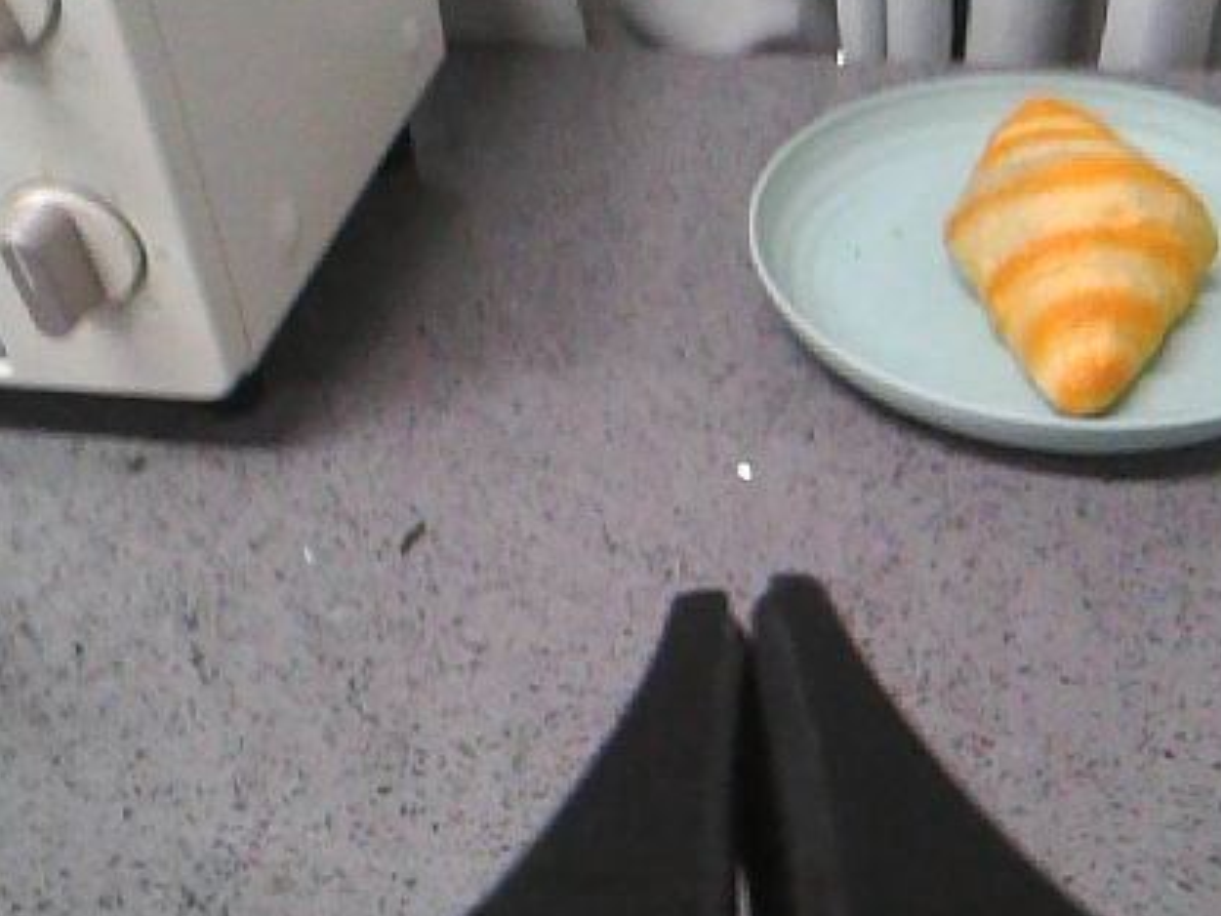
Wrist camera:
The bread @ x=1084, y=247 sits 43.4 cm from the camera.
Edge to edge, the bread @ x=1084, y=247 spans 7.9 cm.
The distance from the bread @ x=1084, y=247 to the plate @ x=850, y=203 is 10.9 cm.
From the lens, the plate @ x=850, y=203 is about 51.9 cm away.
